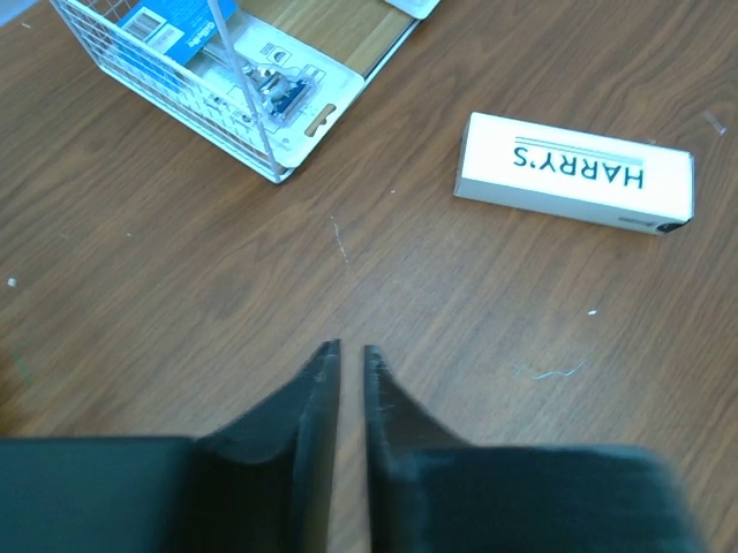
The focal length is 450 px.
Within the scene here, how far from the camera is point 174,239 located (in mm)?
338

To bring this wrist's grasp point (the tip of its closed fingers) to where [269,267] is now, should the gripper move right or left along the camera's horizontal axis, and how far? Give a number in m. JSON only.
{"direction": "left", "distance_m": 0.071}

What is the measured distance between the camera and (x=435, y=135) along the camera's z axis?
14.58 inches

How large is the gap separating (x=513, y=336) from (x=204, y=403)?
0.723 feet

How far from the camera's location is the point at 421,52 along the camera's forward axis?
0.395 meters

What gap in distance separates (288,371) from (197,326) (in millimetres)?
74

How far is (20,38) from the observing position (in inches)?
15.33

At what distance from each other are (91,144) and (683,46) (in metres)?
0.522

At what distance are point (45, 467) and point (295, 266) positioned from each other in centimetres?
30.5

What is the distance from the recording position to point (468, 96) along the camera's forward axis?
1.256ft

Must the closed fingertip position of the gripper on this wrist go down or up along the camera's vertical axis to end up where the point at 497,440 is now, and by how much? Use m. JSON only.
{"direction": "down", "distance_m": 0.084}

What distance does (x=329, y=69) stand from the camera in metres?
0.367

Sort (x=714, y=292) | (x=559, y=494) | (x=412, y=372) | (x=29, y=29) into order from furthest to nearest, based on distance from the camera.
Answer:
1. (x=29, y=29)
2. (x=714, y=292)
3. (x=412, y=372)
4. (x=559, y=494)

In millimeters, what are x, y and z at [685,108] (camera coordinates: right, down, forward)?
(268, -148, 385)

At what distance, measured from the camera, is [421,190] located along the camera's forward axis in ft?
1.165

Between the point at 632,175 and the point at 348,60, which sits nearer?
the point at 632,175

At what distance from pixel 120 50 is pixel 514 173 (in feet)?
1.000

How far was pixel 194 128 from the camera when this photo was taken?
0.362 metres

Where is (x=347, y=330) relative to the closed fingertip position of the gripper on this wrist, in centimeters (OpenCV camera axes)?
(-1.2, 1.1, 17.3)

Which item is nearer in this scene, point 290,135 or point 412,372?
point 412,372

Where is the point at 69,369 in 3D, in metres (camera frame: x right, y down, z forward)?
(-0.213, 0.062, 0.308)

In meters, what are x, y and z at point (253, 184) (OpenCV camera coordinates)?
(-0.097, -0.075, 0.353)

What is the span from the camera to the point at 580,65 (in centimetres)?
39.6

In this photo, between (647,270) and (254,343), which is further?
(647,270)

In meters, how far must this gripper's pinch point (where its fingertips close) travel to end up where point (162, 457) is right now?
0.116

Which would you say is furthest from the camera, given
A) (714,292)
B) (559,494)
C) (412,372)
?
(714,292)

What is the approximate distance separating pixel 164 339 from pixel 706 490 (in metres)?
0.382
